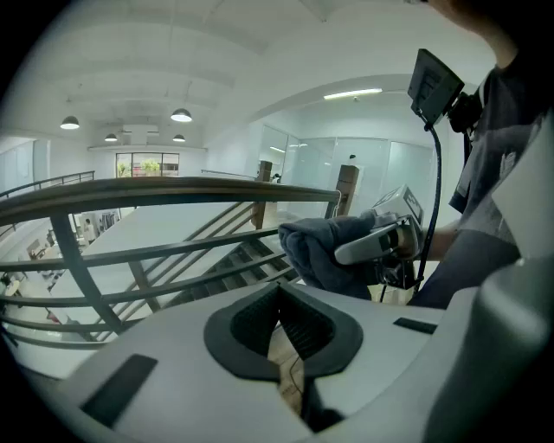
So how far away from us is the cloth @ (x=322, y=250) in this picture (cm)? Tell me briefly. The cloth @ (x=322, y=250) appears at a camera distance of 14.1 cm.
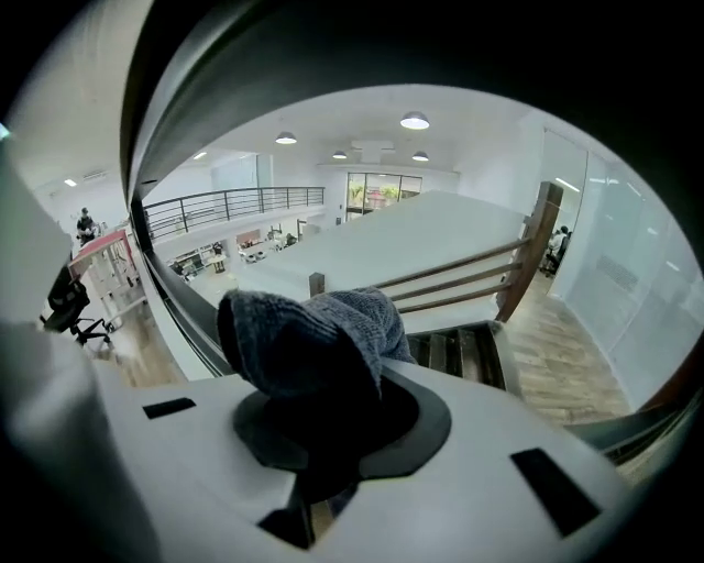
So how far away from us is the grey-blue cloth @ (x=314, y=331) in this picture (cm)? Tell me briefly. The grey-blue cloth @ (x=314, y=331) appears at a camera distance of 7.5 cm.
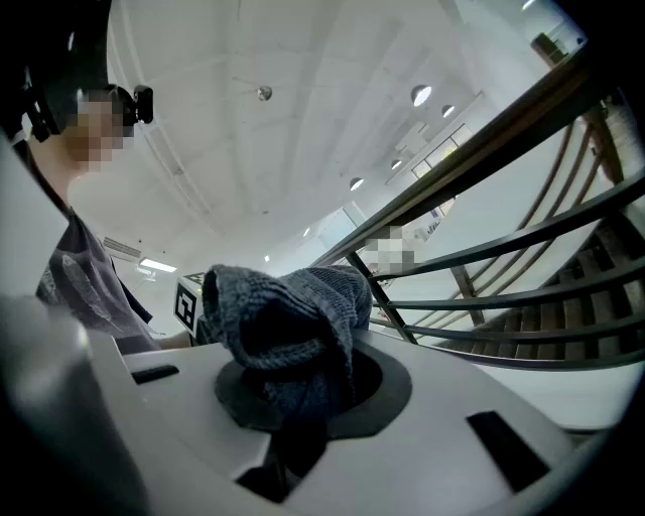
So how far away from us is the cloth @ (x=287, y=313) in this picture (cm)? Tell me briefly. The cloth @ (x=287, y=313) appears at a camera distance of 7.1 cm.
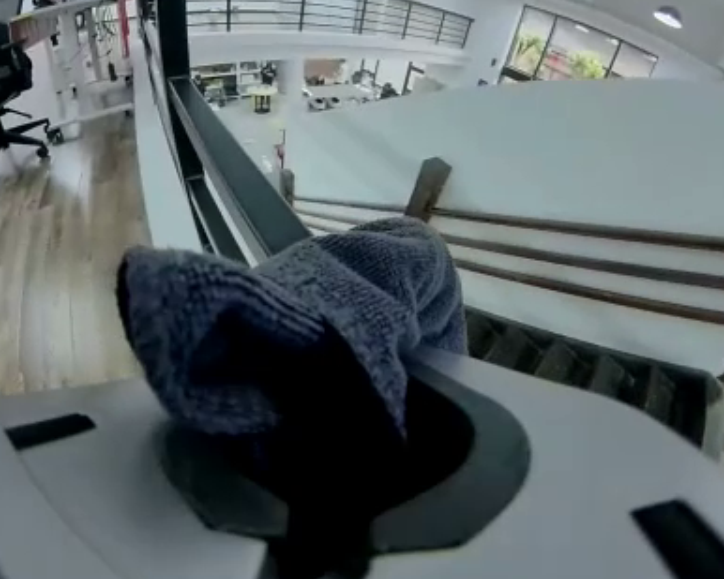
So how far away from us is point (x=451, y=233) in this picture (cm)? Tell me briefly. Point (x=451, y=233) appears at a camera distance of 161.6 cm.
